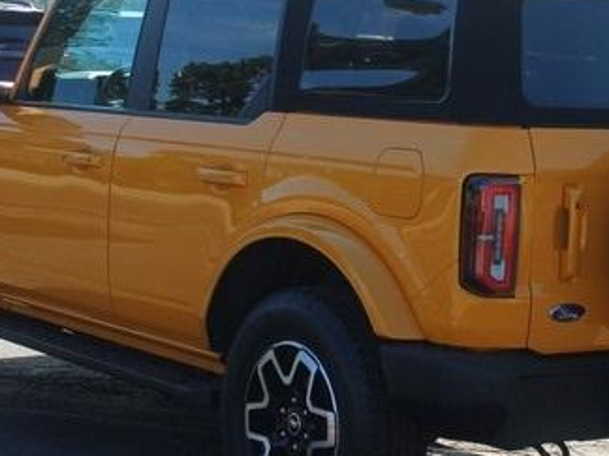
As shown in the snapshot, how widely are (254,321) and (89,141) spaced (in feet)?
4.05

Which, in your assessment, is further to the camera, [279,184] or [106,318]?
[106,318]

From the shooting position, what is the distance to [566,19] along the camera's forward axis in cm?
455

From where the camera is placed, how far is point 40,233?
602 cm

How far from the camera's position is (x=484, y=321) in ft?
13.9

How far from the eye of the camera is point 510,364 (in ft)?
14.0

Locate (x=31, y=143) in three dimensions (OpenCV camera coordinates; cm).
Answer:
(-107, -33, 604)

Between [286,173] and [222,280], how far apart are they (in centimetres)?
51

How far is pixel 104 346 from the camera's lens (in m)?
5.90

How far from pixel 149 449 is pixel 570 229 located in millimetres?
2397

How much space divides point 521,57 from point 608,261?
640mm

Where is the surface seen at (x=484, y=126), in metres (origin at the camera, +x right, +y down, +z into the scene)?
(0.50, -0.28, 4.30)

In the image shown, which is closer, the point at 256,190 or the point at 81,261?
the point at 256,190

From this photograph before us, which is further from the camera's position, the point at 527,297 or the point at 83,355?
the point at 83,355

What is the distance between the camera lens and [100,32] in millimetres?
6002

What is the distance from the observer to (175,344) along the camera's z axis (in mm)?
5504

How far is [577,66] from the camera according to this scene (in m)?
4.53

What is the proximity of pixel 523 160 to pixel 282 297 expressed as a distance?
0.94 m

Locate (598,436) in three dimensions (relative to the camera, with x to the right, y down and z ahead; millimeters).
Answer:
(843, 598, 4403)

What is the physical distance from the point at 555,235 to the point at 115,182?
188 centimetres

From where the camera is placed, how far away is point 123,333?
19.0 ft
